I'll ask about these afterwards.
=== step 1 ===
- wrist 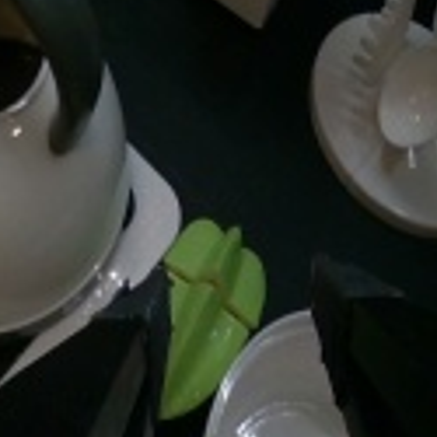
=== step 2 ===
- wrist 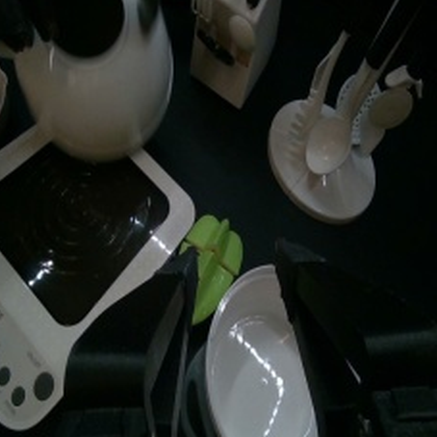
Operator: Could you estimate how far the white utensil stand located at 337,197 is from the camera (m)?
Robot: 0.325
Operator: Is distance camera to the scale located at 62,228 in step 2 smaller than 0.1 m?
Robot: Nope.
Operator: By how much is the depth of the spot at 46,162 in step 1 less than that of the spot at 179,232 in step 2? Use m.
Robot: 0.052
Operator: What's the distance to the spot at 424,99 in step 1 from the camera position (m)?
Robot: 0.310
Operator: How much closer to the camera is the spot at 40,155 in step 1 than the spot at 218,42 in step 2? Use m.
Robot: 0.127
